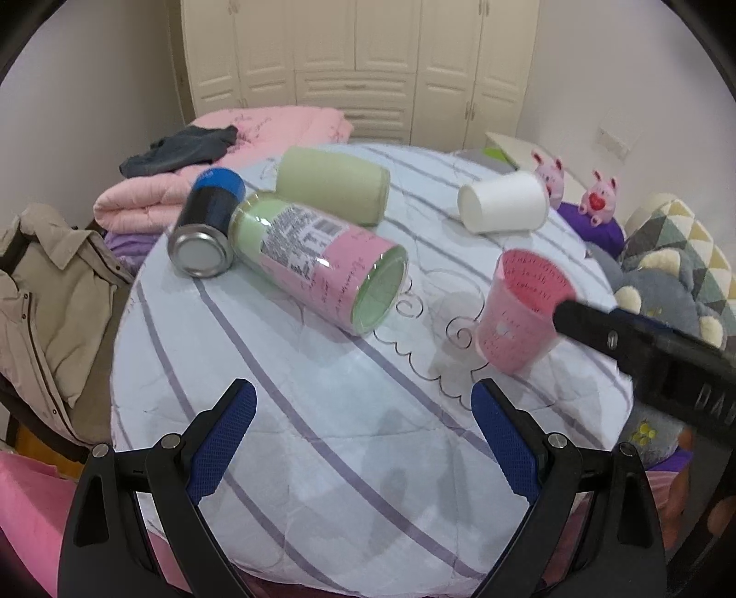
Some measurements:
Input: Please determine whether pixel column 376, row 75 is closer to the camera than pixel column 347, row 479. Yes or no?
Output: no
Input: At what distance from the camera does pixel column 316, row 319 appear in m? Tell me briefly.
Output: 0.210 m, roughly.
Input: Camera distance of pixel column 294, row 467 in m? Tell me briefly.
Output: Estimated at 0.141 m.
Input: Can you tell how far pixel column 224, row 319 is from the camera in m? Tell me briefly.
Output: 0.206 m from the camera.
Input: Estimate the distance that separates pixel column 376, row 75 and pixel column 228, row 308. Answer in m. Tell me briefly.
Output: Best guess: 1.914 m.
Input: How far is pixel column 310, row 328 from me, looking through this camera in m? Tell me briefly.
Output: Close to 0.204 m.
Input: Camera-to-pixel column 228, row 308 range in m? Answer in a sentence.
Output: It's roughly 0.214 m from the lens.
